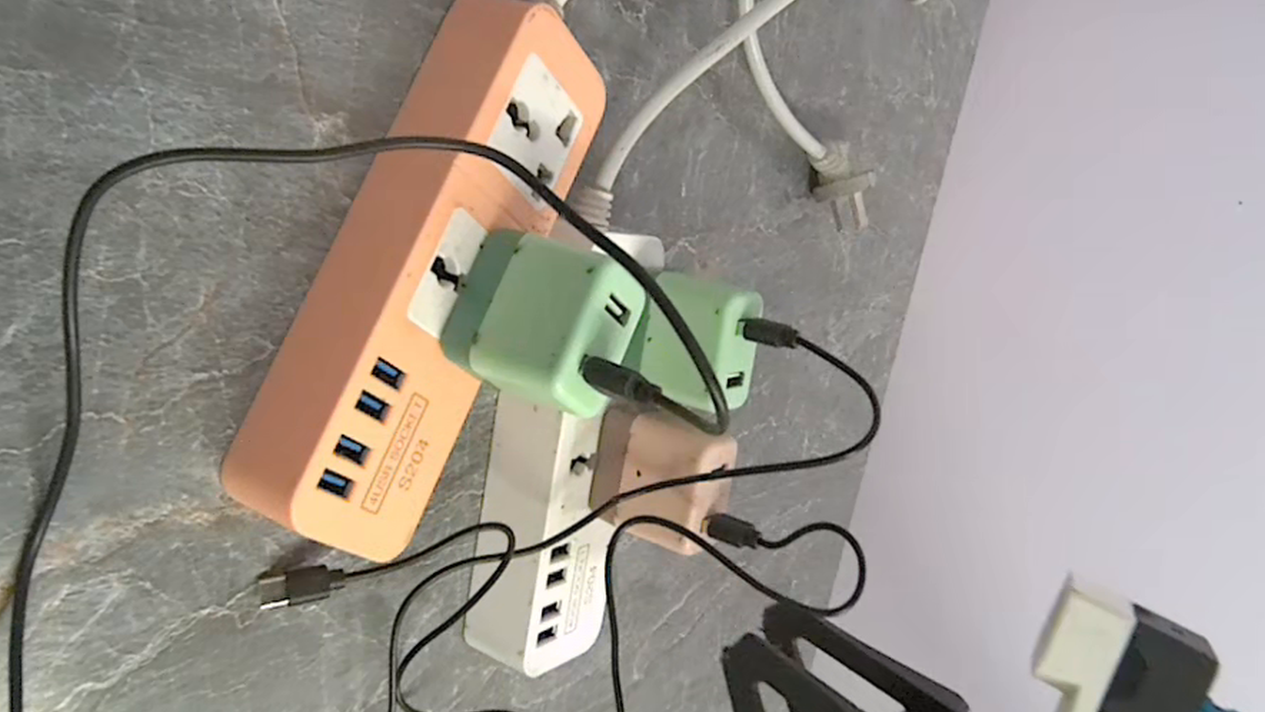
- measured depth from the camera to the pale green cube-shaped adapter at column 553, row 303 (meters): 0.267
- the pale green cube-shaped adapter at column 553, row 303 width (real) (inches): 2.0
